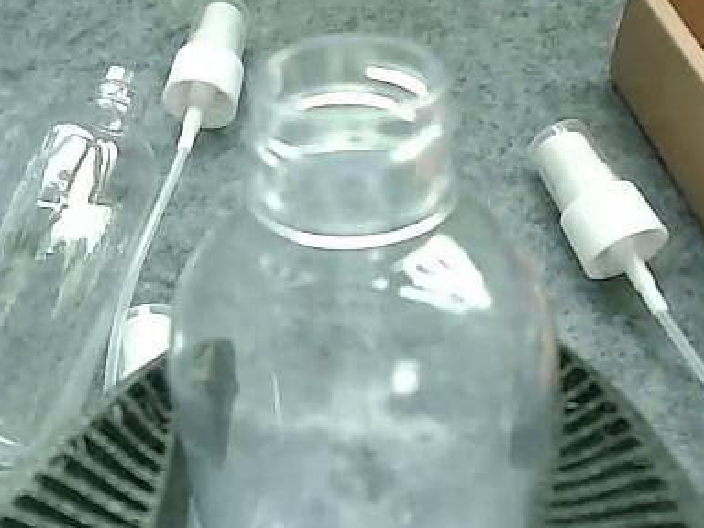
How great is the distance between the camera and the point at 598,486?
9.9cm

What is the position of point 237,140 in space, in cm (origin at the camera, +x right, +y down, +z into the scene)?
(-3.6, -3.9, 25.5)

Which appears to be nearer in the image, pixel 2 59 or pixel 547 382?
pixel 547 382

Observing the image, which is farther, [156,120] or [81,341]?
[156,120]

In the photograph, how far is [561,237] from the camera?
0.772 ft

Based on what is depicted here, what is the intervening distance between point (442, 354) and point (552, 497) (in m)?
0.021

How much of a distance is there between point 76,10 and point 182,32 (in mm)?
41

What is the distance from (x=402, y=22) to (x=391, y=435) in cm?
20.0

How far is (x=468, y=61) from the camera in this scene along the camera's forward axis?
0.864 feet

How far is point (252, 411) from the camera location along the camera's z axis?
0.337 feet

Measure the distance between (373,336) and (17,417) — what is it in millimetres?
156

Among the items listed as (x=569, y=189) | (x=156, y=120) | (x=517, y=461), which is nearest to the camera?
(x=517, y=461)

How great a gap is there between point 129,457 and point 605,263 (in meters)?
0.153

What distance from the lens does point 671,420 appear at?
213 millimetres

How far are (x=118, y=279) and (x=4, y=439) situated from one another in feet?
0.168

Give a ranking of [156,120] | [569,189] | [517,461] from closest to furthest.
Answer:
[517,461] < [569,189] < [156,120]

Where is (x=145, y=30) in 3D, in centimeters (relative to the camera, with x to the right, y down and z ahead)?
(-7.1, -8.0, 27.6)

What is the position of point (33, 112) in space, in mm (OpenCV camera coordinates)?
(-104, -49, 264)

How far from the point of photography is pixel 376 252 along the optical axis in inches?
3.93

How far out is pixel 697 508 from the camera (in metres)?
0.093

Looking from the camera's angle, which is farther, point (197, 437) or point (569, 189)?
point (569, 189)

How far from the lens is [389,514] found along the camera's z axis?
100 millimetres

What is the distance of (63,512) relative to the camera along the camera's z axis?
0.298 feet
